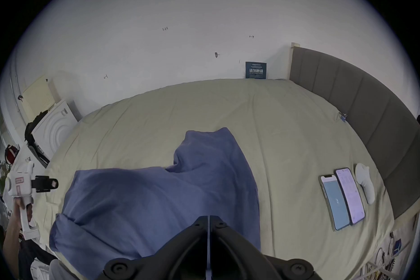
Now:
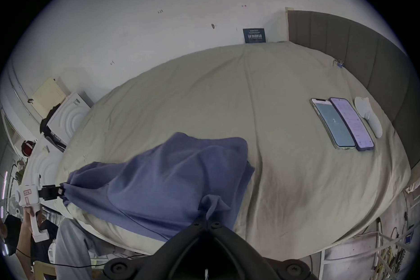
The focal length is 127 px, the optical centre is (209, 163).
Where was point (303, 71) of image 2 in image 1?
[312, 132]
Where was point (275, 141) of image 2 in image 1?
[287, 235]
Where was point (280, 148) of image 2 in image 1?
[291, 242]
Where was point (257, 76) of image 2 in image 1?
[270, 141]
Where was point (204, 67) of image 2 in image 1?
[209, 113]
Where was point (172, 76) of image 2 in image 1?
[171, 116]
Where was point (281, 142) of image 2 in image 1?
[293, 235]
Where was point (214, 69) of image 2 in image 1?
[221, 120]
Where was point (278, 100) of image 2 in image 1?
[293, 181]
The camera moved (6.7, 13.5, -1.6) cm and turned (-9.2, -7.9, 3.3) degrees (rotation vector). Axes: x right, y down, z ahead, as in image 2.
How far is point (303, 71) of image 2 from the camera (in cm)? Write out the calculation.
Same point in image 1: (312, 132)
Lens distortion: too large to triangulate
Estimated depth ≈ 27.3 cm
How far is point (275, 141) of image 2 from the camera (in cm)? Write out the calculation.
Same point in image 1: (287, 235)
Lens distortion: too large to triangulate
Estimated depth ≈ 19.7 cm
